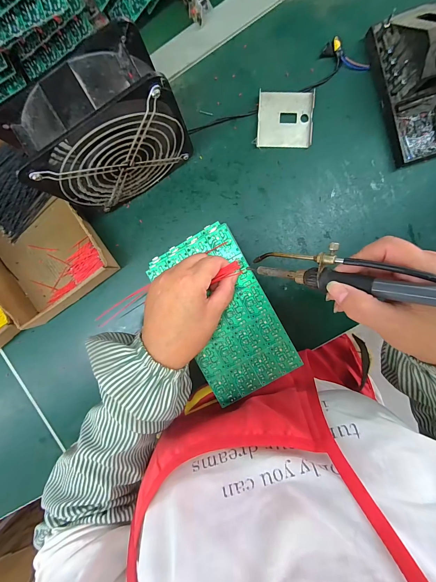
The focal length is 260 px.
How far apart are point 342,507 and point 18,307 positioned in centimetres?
41.5

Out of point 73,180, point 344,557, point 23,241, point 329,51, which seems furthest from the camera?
point 23,241

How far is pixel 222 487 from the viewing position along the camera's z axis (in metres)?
0.215

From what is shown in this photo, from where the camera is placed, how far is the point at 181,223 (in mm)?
359

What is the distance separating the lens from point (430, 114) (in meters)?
0.320

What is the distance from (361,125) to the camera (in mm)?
332

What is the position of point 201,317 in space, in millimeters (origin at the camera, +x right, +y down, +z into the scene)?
(-15, 23, 231)

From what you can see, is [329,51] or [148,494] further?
[329,51]

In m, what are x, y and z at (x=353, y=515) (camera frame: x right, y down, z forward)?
(0.091, 0.150, 0.176)

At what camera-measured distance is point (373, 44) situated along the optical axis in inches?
12.41

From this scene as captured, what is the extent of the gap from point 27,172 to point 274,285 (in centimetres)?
28.5

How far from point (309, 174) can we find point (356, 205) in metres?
0.073

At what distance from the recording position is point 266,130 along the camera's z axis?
335 millimetres

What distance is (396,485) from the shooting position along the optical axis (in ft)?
0.620

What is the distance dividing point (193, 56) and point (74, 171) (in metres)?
0.237

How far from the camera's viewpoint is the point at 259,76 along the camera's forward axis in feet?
1.104

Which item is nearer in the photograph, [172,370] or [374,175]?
[172,370]

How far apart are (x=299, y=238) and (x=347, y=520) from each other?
282 millimetres

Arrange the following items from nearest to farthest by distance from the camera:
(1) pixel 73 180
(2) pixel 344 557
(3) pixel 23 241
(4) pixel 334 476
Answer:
1. (2) pixel 344 557
2. (4) pixel 334 476
3. (1) pixel 73 180
4. (3) pixel 23 241

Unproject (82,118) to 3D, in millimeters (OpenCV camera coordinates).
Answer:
(-107, -135, 207)

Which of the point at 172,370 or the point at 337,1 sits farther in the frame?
the point at 337,1

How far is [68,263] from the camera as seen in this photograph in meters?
0.371

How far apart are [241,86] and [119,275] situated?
296 millimetres
